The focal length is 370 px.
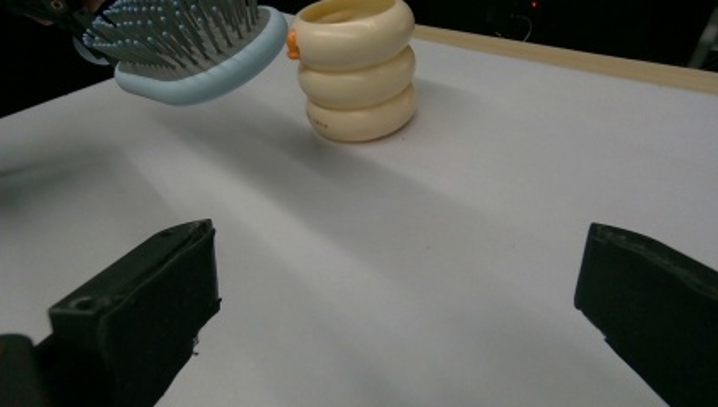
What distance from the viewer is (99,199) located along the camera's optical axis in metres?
0.32

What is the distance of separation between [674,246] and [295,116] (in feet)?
1.05

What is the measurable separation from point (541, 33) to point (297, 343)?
1.76m

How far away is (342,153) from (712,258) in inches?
9.74

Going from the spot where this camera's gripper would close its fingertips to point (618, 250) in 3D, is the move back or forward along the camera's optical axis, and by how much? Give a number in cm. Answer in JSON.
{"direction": "back", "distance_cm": 3.7}

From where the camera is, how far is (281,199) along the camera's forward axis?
28.5cm

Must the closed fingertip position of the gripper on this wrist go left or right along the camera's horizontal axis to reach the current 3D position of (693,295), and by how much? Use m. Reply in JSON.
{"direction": "right", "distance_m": 0.048}

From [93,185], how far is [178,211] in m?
0.11

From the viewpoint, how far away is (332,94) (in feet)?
0.94

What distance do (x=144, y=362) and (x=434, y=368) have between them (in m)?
0.14

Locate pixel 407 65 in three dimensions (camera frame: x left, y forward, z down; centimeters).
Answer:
(-4.0, 29.3, -11.2)

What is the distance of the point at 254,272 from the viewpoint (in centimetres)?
23.6

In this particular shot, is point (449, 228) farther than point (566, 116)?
No

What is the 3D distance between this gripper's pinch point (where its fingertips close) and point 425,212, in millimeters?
144

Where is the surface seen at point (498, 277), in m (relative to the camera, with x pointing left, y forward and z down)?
(-0.080, 0.207, 0.041)

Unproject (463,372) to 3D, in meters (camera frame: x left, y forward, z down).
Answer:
(-0.050, 0.173, 0.079)

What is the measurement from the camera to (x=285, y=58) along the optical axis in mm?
501

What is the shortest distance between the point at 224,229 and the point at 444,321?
0.17 meters

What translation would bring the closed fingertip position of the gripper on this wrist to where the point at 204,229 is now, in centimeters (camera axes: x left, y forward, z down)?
(4.3, -3.1, -0.3)

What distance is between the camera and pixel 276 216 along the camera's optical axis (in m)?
0.27

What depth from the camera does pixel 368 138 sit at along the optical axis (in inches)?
12.37

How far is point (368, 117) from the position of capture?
0.987 ft

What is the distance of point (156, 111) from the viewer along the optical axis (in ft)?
1.44

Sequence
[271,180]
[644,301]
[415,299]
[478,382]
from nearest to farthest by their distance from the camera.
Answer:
[644,301], [478,382], [415,299], [271,180]

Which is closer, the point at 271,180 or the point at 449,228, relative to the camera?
the point at 449,228

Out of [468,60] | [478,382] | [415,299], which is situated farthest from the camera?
[468,60]

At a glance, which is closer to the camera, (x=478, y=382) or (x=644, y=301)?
(x=644, y=301)
